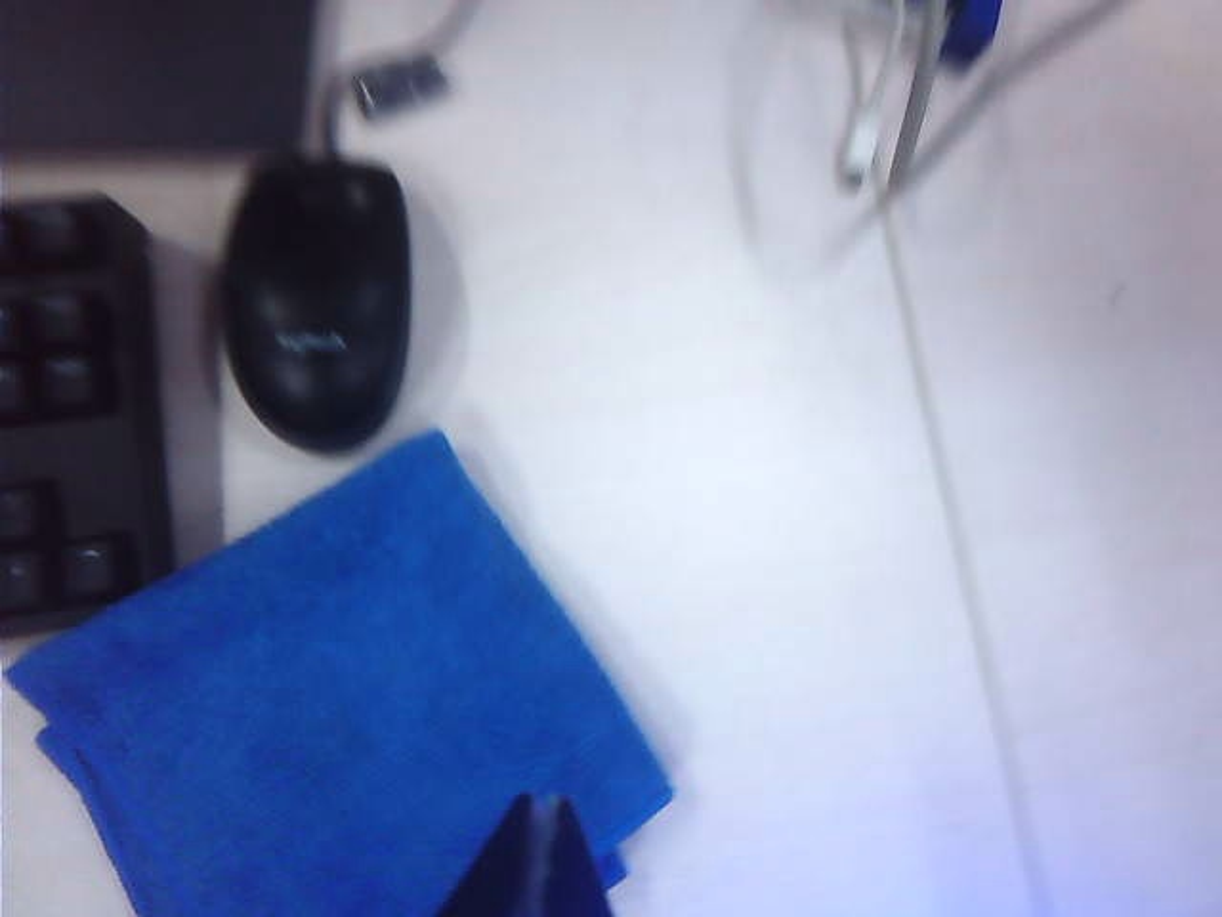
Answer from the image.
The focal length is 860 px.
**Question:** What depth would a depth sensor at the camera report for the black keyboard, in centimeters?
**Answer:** 26.5

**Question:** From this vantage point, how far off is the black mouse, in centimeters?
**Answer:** 28.4

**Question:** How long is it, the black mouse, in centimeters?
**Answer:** 10.6

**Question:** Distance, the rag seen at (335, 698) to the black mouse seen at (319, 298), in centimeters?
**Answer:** 12.8

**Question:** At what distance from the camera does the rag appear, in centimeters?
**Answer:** 27.4

